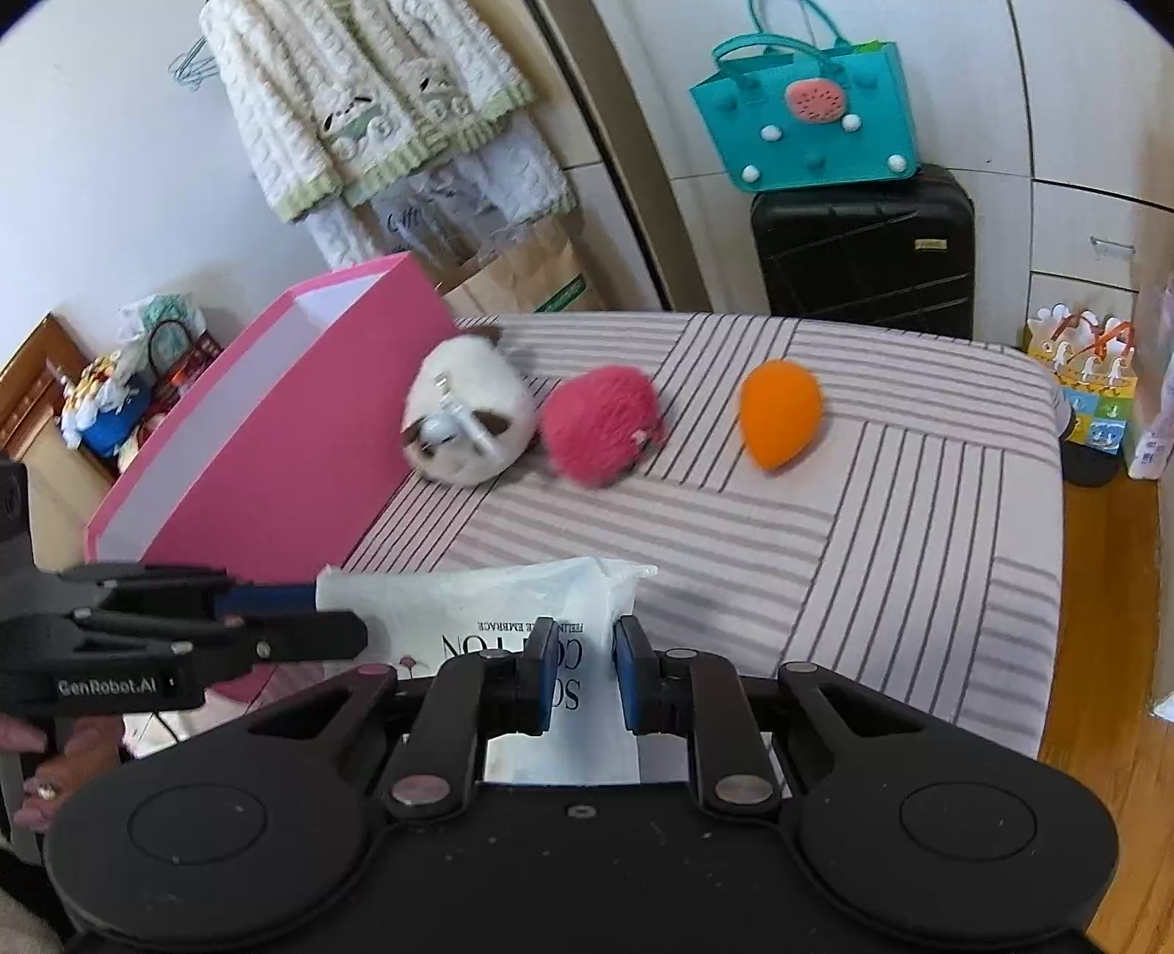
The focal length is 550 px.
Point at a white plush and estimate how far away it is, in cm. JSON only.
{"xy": [478, 372], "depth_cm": 26.3}
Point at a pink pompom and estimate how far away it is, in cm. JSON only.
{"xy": [601, 419], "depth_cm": 24.7}
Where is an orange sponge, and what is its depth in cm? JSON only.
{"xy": [780, 412], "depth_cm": 21.3}
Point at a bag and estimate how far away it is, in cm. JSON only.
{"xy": [805, 117], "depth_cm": 52.7}
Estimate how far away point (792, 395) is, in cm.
21.2
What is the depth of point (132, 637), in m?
0.12
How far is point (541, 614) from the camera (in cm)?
16.9
